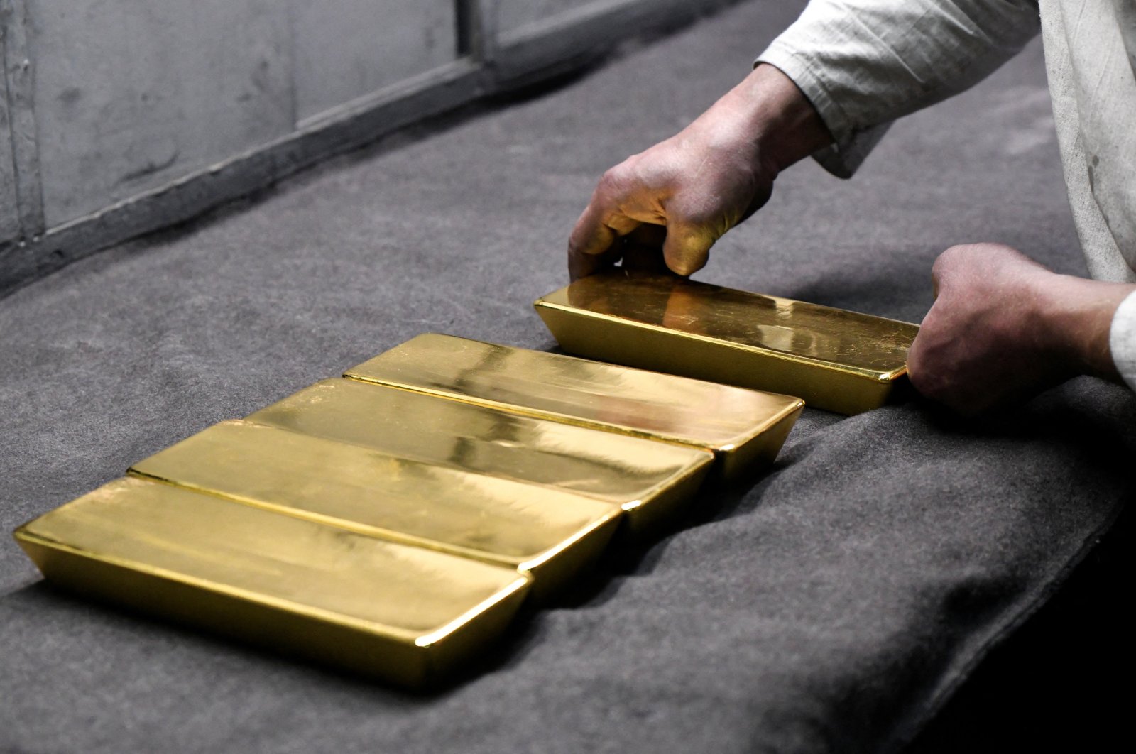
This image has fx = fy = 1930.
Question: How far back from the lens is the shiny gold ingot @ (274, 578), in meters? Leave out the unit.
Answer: 0.869

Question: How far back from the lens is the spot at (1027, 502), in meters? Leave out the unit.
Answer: 0.982

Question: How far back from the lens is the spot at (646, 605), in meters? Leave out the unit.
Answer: 0.893

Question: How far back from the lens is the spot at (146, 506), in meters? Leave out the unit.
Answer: 0.923

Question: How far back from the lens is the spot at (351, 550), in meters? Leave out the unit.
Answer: 0.888

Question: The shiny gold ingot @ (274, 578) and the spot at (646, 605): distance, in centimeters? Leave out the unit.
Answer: 17.1

